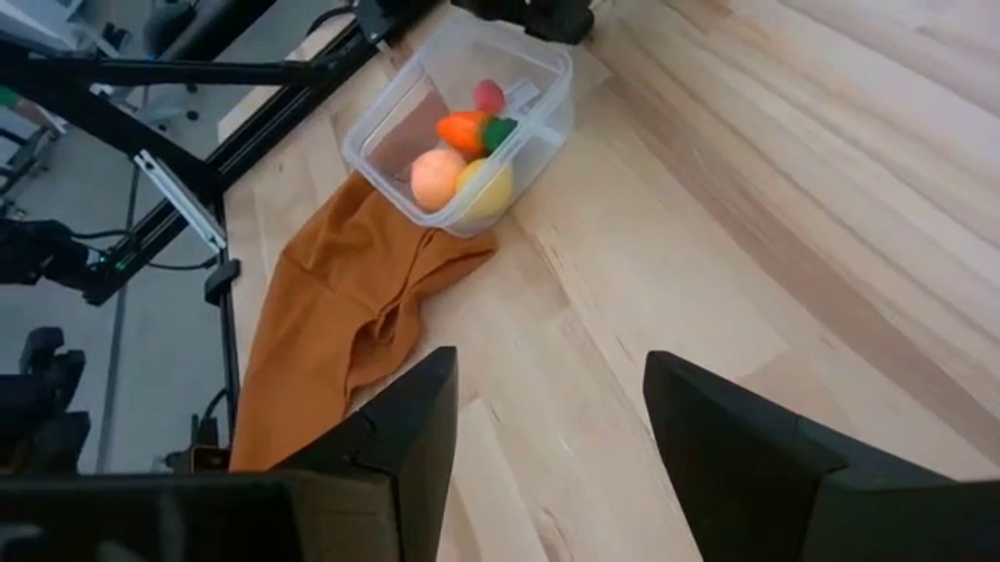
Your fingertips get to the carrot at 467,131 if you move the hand 35 mm to the left, 26 mm up and 355 mm forward.
